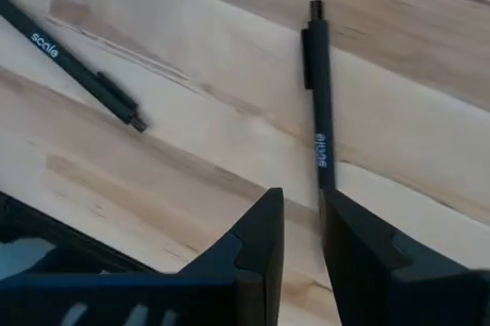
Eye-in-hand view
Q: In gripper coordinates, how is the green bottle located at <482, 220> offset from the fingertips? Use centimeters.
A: not found
